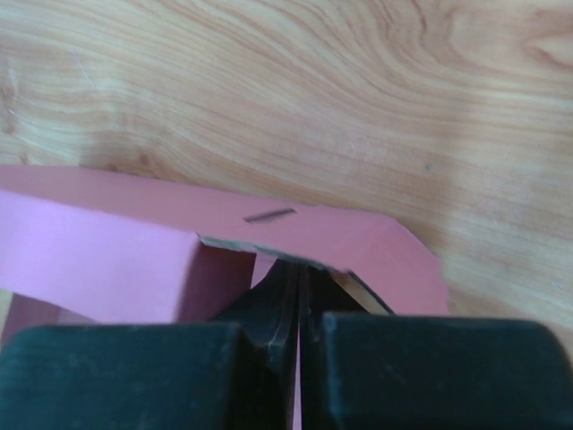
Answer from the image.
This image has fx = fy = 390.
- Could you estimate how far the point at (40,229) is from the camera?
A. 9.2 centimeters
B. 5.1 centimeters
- A. 9.2 centimeters
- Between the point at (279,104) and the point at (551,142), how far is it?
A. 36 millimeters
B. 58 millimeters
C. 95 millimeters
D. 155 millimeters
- C. 95 millimeters
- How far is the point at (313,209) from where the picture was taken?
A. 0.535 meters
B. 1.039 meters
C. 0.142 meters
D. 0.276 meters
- C. 0.142 meters
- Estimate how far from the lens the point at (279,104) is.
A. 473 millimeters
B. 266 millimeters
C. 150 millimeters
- C. 150 millimeters
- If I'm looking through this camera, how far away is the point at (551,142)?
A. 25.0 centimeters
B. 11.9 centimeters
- B. 11.9 centimeters
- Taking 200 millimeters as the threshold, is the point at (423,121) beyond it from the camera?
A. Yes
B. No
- B. No
